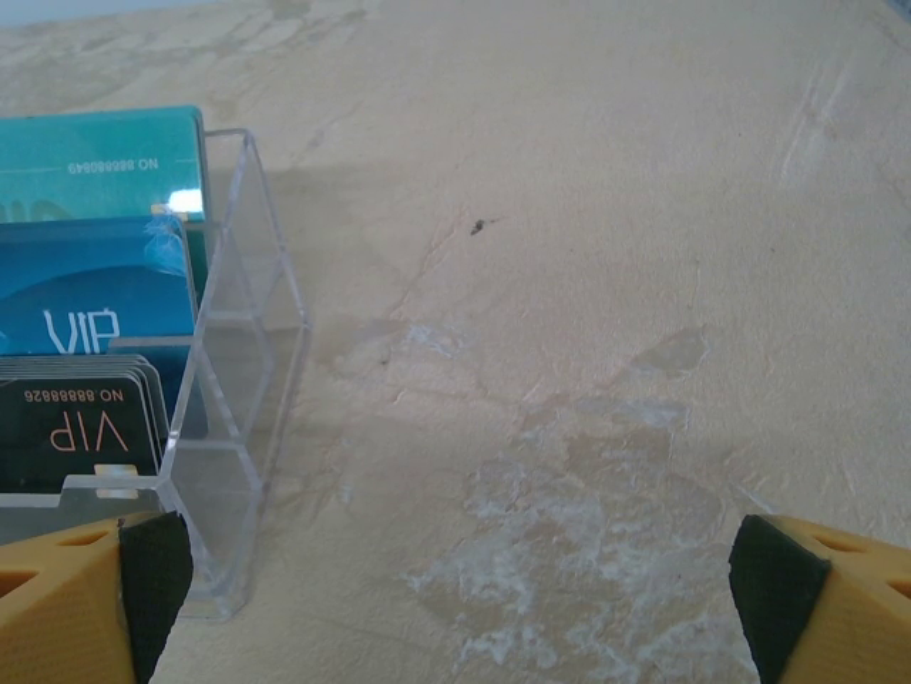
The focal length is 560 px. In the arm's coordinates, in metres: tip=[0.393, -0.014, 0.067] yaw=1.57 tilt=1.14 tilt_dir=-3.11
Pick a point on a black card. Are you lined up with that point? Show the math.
Black card: at (64, 426)
Going straight down, the gripper lands at: (475, 617)
Gap right in the image ≈ -0.094 m
Gap up in the image ≈ 0.032 m
Image right, in the arm's axes = (cos(yaw), sin(yaw)) = (cos(1.57), sin(1.57)) = (0.001, 1.000)
Image up, in the arm's axes = (-sin(yaw), cos(yaw)) = (-1.000, 0.001)
Move = gap right × image right + gap up × image up = -0.094 × (0.001, 1.000) + 0.032 × (-1.000, 0.001) = (-0.032, -0.094) m
Goal = tip + move = (0.393, -0.014) + (-0.032, -0.094) = (0.361, -0.108) m
Length of the move = √((-0.032)² + (-0.094)²) = 0.099 m
Lined up (within 0.02 m)? 0.099 ≥ 0.02, so no
